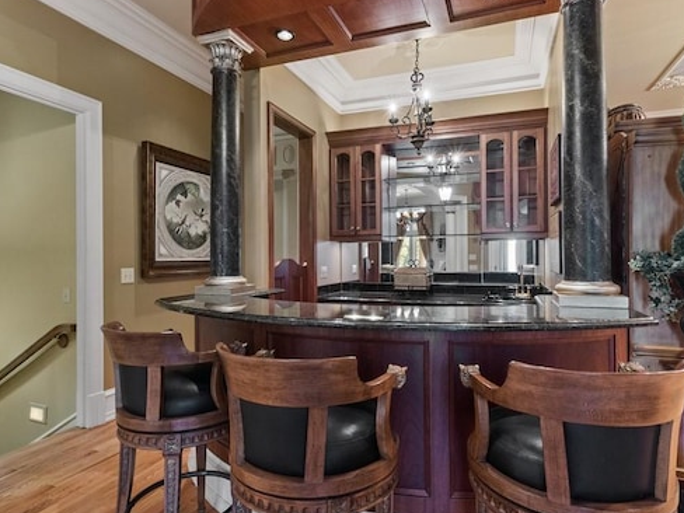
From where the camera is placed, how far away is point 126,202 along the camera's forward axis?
3.38 metres

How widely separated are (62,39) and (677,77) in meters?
5.28

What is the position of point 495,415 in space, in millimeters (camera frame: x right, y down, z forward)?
(580, 599, 1521)

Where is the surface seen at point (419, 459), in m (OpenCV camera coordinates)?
(0.33, 0.84, 1.69)

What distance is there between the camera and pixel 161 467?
260 cm

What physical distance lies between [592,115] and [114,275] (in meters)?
3.34

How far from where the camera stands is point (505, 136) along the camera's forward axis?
4140 millimetres

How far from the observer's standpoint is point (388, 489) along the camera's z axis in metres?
1.29

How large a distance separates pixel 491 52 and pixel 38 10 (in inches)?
146

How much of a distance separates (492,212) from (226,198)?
2808 mm

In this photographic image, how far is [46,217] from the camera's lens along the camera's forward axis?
3.36 m

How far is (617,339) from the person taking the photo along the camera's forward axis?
1663 mm

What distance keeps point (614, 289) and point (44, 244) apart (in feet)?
12.9

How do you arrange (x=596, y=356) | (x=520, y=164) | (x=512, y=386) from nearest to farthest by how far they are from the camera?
1. (x=512, y=386)
2. (x=596, y=356)
3. (x=520, y=164)

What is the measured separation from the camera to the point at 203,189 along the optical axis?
4086mm

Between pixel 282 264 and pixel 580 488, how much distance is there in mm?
3334

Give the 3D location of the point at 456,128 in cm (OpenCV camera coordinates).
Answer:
(123, -137, 436)

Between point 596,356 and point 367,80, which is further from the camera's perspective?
point 367,80

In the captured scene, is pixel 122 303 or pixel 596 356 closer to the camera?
pixel 596 356

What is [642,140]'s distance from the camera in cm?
228

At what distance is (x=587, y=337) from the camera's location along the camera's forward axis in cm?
162

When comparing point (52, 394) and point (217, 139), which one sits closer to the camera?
point (217, 139)

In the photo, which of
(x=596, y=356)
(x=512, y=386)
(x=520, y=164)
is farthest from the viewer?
(x=520, y=164)
